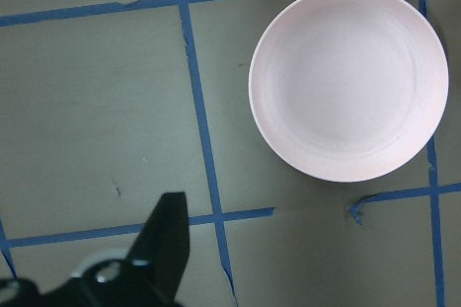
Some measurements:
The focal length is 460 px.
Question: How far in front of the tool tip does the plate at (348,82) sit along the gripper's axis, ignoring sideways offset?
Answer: 324 mm

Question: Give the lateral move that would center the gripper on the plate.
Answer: Right 40 mm

